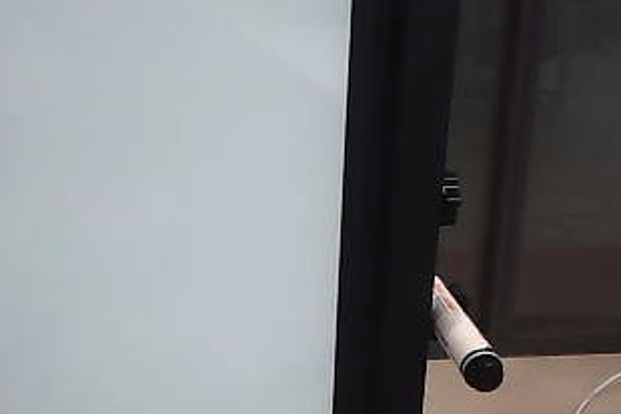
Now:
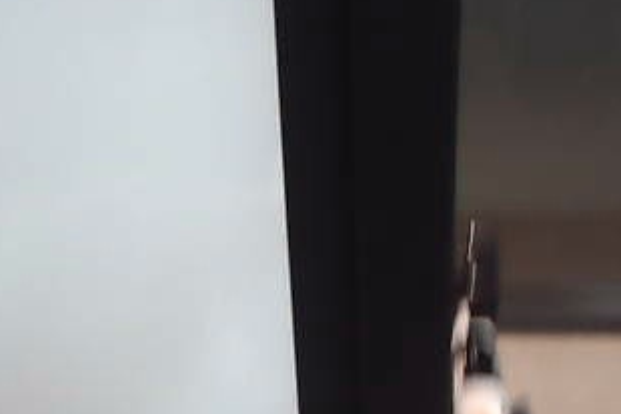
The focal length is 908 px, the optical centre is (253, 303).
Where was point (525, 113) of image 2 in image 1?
hidden
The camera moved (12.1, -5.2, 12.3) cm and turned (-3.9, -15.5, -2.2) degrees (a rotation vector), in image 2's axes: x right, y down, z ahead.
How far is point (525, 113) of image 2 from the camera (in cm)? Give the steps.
Same point in image 1: hidden, so can't triangulate
Depth ≈ 176.6 cm
